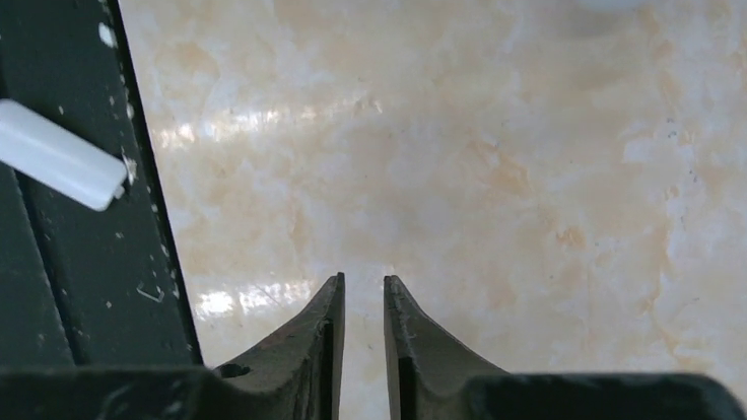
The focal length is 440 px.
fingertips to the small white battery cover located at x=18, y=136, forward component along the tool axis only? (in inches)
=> 3.2 inches
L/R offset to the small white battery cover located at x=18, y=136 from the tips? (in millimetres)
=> left 161 millimetres
